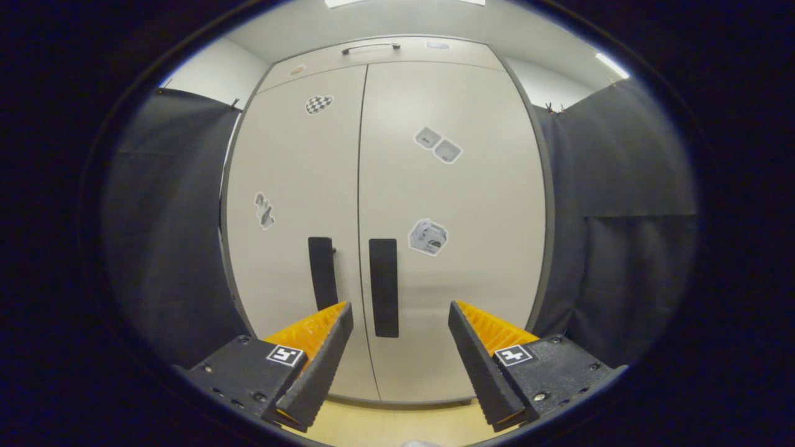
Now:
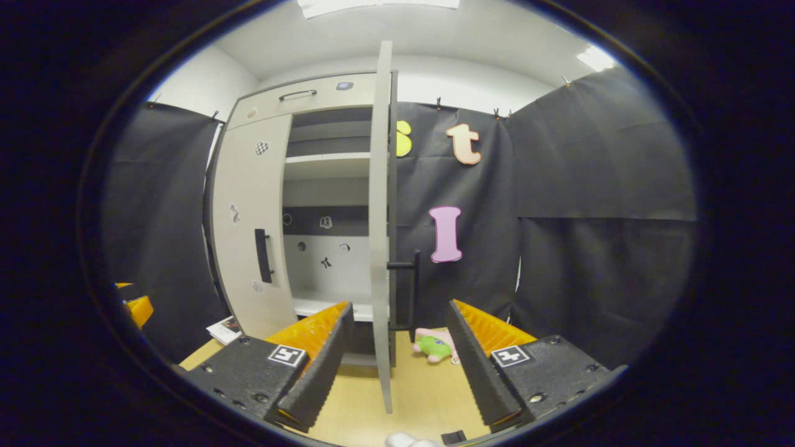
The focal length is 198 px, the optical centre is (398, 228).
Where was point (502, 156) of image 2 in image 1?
[562, 154]
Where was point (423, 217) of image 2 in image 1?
hidden
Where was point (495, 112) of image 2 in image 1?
[548, 106]
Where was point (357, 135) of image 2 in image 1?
hidden
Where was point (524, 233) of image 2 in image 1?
[591, 233]
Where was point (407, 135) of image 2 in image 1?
hidden
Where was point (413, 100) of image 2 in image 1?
hidden
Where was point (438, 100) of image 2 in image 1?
hidden
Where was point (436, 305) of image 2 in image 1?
hidden
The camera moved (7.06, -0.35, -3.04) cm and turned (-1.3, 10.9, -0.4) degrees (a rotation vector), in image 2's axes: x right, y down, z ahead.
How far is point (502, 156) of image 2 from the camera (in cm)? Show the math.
Match in image 1: (562, 154)
Lens distortion: too large to triangulate
Depth ≈ 41.2 cm
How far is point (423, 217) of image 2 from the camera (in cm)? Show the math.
Match in image 1: hidden, so can't triangulate
Depth ≈ 40.4 cm
